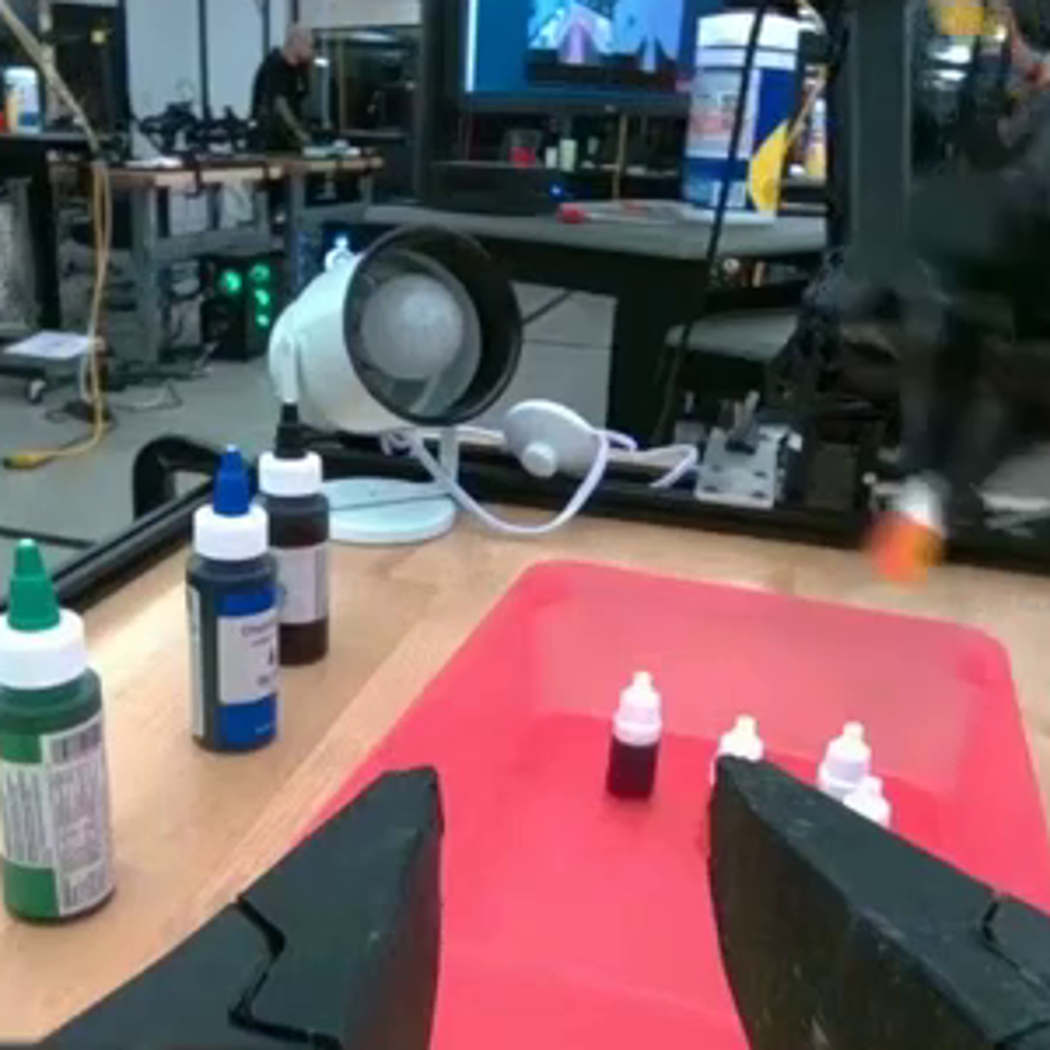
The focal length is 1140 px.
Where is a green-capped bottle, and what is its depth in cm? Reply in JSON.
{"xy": [43, 687], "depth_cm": 31.9}
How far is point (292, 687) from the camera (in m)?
0.501
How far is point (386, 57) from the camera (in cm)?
379.0
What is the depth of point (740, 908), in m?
0.094
